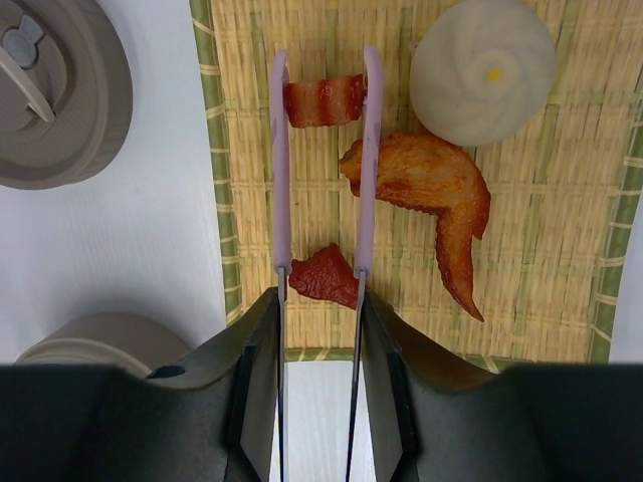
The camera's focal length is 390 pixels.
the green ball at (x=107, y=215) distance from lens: not in the image
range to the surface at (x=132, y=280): 24.9 centimeters
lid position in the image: (x=61, y=100)
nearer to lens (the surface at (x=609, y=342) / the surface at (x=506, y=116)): the surface at (x=506, y=116)
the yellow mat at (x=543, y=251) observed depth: 20.4 centimeters
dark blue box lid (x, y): no dark blue box lid in view
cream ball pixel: (x=482, y=70)
